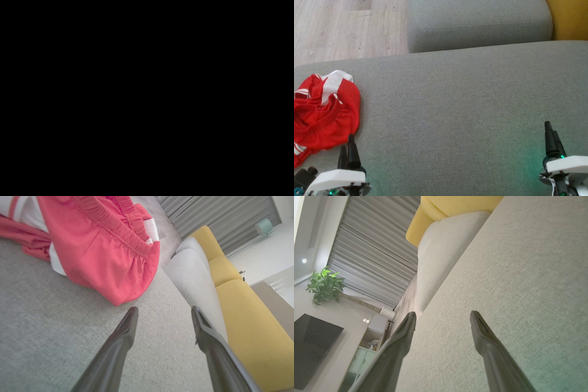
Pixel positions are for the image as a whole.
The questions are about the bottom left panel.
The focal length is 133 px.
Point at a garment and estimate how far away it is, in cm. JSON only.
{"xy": [98, 248], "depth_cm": 12.2}
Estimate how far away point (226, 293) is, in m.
1.441
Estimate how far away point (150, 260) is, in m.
0.222
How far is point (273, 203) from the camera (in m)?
2.779
